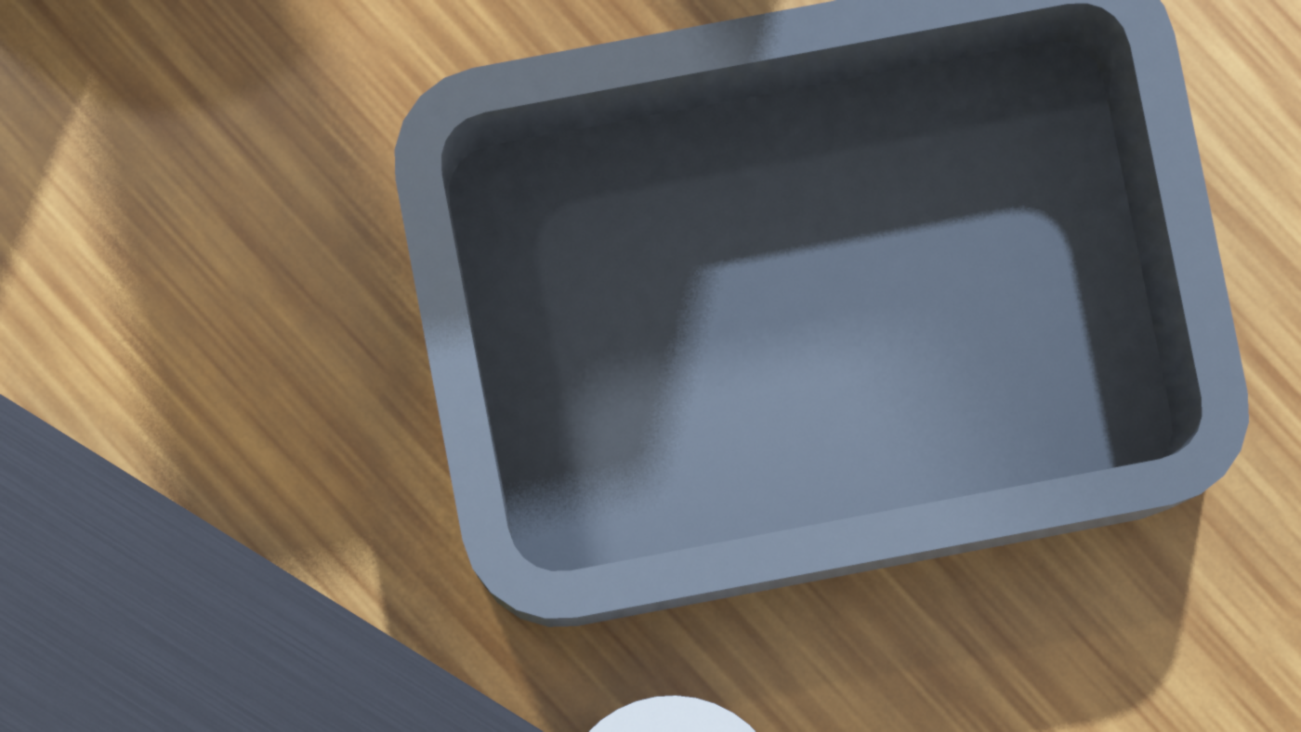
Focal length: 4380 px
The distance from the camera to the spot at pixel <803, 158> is 69 centimeters.
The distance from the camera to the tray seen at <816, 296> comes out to 69 centimeters.
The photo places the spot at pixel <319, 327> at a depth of 69 centimeters.
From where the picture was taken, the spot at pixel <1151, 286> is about 69 centimeters away.
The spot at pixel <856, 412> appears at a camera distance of 69 centimeters.
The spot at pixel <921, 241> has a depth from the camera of 69 centimeters.
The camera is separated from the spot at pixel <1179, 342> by 67 centimeters.
